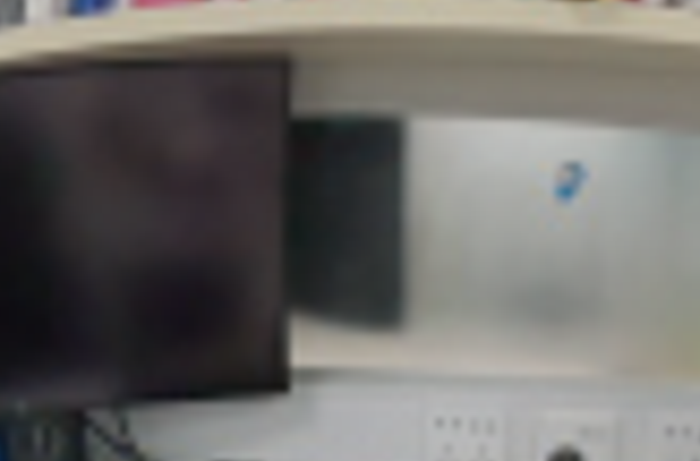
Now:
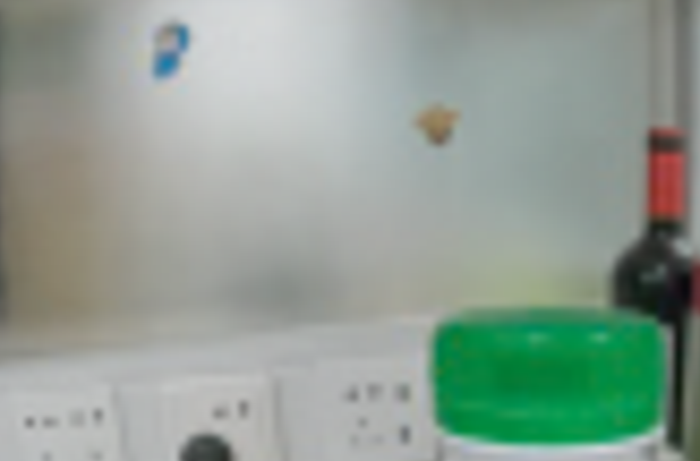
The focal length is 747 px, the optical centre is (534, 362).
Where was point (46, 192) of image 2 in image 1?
[466, 266]
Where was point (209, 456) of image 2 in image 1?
out of view
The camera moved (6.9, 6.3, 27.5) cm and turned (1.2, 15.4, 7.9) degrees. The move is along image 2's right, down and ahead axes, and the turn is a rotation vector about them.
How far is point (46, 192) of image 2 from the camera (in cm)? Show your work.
Match in image 1: (466, 266)
Lens distortion: too large to triangulate
Depth by eye ≈ 44.3 cm
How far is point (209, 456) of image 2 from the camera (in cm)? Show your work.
Match in image 1: out of view, so can't triangulate
Depth by eye ≈ 47.9 cm
